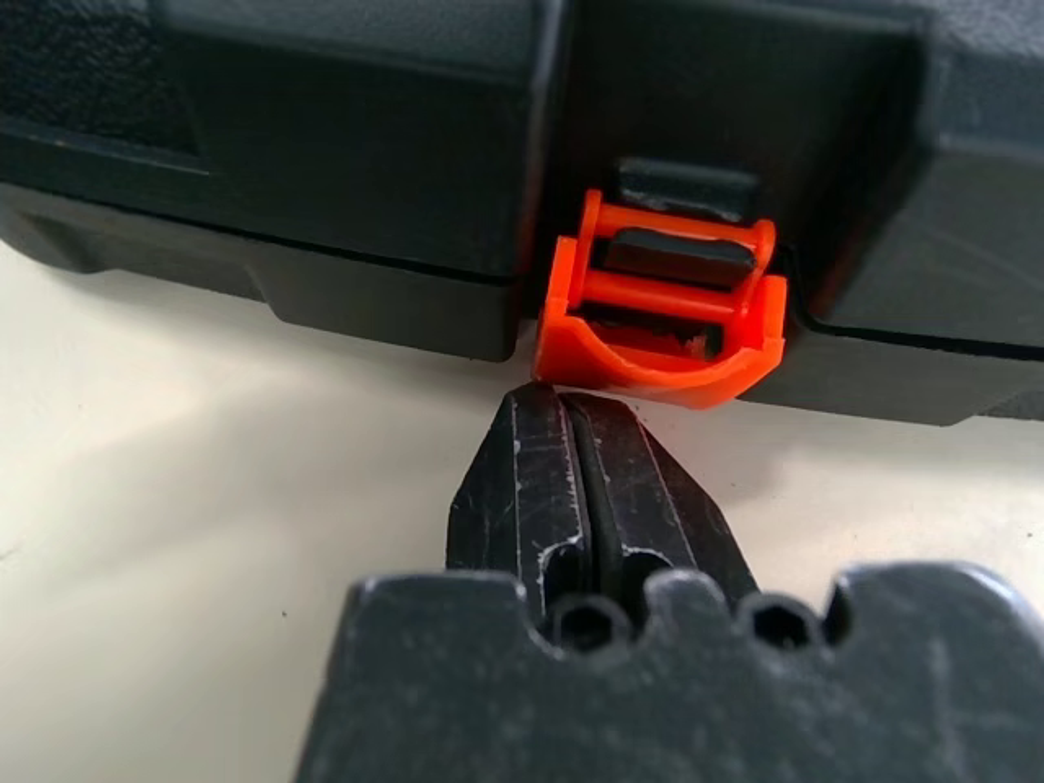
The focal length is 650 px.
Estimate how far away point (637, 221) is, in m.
0.072
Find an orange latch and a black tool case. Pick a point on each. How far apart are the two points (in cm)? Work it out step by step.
Orange latch: at (637, 359), depth ≈ 7.9 cm
Black tool case: at (371, 167), depth ≈ 6.7 cm
Difference in the image plane ≈ 3.5 cm
Depth difference = 7.9 − 6.7 = 1.2 cm
Total distance = √(difference in the image plane² + depth difference²) = √(3.5² + 1.2²) = 3.7 cm
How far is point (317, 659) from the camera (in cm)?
9.2
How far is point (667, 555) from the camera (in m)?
0.061
